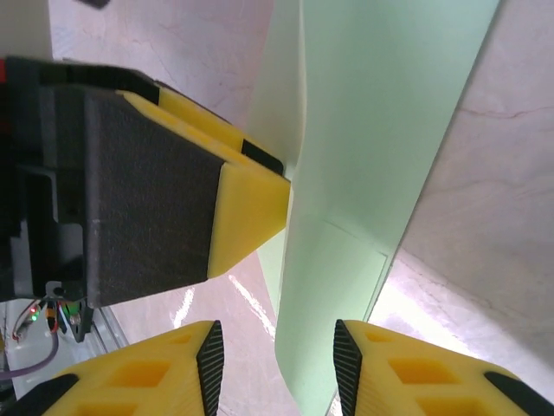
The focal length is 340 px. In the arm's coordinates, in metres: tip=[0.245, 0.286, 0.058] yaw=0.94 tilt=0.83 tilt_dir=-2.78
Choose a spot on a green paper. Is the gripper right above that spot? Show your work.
Green paper: pixel (389, 62)
Going straight down, the gripper lands at: (366, 296)
Error right in the picture ≈ 0.011 m
Error up in the picture ≈ 0.083 m
Picture right, in the arm's axes = (cos(yaw), sin(yaw)) = (cos(0.94), sin(0.94)) = (0.590, 0.808)
Picture up, in the arm's axes = (-sin(yaw), cos(yaw)) = (-0.808, 0.590)
Move = error right * picture right + error up * picture up = 0.011 * (0.590, 0.808) + 0.083 * (-0.808, 0.590) = (-0.061, 0.058) m
Goal = tip + move = (0.245, 0.286) + (-0.061, 0.058) = (0.184, 0.344) m
Length of the move = sqrt((-0.061)^2 + 0.058^2) = 0.084 m
Lined up (within 0.02 m)? 0.084 >= 0.02, so no
